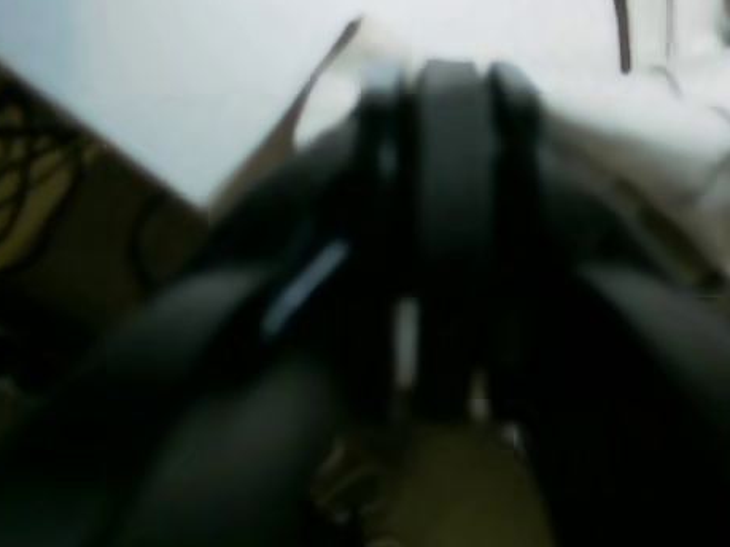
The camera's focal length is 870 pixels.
estimated depth of point (190, 3): 21 cm
point (51, 301) z-depth: 90 cm
point (341, 2) observed depth: 23 cm
more distant: point (218, 86) or point (597, 58): point (597, 58)
measured depth of point (288, 8): 22 cm
